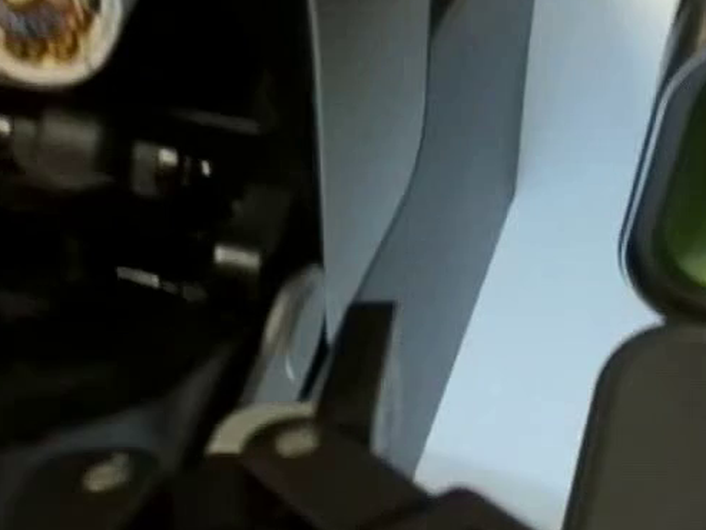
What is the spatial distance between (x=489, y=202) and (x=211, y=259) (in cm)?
28.9

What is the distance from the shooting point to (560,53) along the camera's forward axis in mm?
539

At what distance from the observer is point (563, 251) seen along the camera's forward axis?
0.63 metres

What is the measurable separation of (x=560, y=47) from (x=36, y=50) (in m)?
0.35

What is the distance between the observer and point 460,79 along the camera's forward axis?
0.38m

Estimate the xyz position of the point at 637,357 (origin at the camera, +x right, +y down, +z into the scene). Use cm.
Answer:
(9.2, 3.0, 33.1)

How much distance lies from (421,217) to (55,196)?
0.472ft

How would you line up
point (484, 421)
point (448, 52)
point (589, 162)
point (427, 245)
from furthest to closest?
point (484, 421) > point (589, 162) > point (427, 245) > point (448, 52)

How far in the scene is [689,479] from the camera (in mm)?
309

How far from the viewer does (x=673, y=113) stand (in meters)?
0.29

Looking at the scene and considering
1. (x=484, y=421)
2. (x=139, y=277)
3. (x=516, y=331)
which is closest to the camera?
(x=139, y=277)

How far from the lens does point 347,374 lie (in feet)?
0.44

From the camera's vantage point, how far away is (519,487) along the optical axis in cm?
81.3

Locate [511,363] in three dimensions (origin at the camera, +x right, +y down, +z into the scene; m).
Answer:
(0.110, 0.068, 0.717)

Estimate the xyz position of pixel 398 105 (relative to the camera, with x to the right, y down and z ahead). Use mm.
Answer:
(13, -45, 295)

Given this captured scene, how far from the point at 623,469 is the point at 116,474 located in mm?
231

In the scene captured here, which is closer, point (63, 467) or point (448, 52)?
point (63, 467)

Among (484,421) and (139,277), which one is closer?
(139,277)

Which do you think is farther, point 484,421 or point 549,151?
point 484,421

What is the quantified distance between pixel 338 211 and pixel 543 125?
0.34 metres

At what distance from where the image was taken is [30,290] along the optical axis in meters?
0.24

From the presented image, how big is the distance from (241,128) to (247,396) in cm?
6.3

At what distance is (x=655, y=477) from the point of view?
0.31m
